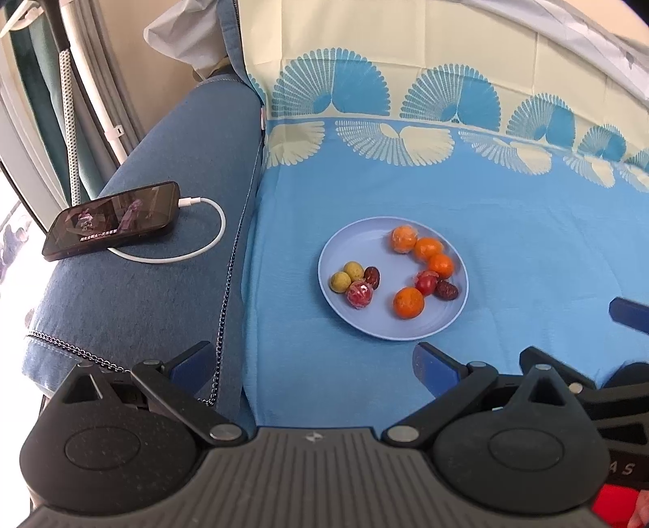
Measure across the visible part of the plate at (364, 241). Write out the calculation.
Actual span ~ 19.9 cm
Edge pixels: (320, 254), (465, 302)
Apparent span = sqrt((465 - 320)**2 + (302 - 254)**2) = 153 px
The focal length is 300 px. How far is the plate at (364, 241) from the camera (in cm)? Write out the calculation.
Depth = focal length * actual span / apparent span = 300 * 19.9 / 153 = 39.0 cm
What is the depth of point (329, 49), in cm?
51.5
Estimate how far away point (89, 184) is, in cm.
62.7
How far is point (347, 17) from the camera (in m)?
0.466
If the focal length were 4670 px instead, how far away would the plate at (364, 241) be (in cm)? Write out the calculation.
Depth = focal length * actual span / apparent span = 4670 * 19.9 / 153 = 607.4 cm
